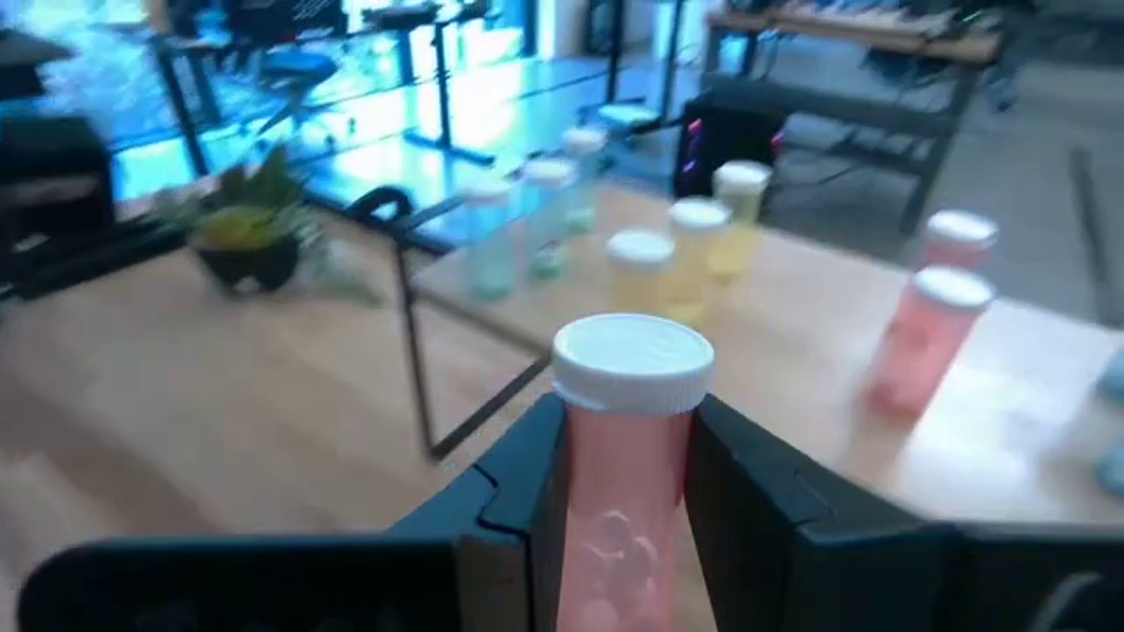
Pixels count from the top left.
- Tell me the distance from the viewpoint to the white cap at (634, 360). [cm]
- 9.4 cm.
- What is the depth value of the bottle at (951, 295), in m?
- 0.213 m.
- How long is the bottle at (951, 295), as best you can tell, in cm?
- 7.0 cm.
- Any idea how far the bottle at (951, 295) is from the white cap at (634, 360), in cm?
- 17.9 cm.
